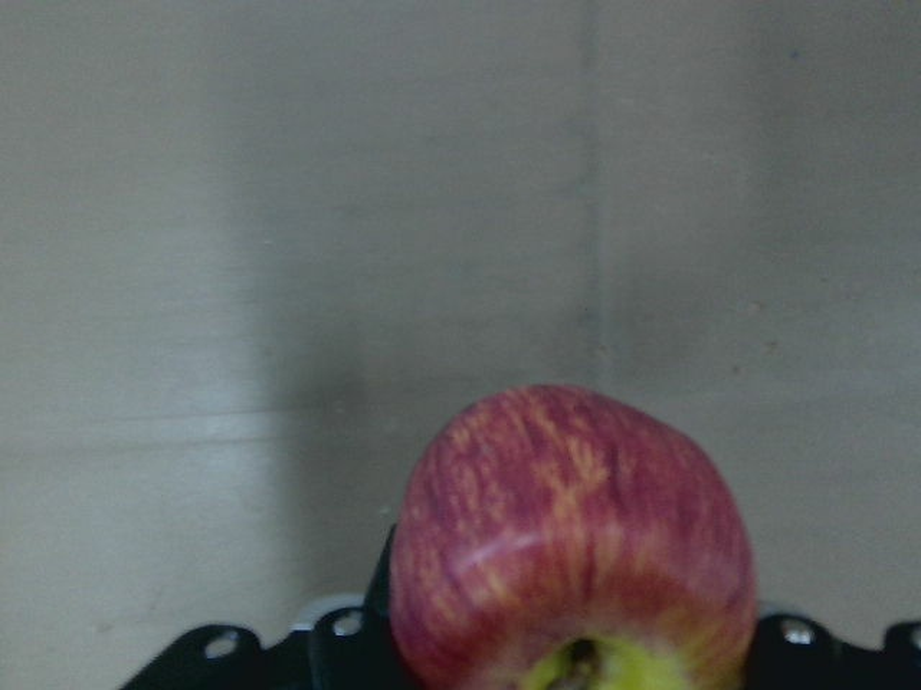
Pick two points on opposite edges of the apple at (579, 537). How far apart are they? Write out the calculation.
True size ≈ 6.0 cm
Edges: (395, 537), (746, 537)
Size in the image = 746 - 395 = 351 px
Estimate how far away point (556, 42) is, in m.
0.167
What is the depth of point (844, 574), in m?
0.190
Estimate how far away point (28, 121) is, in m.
0.173
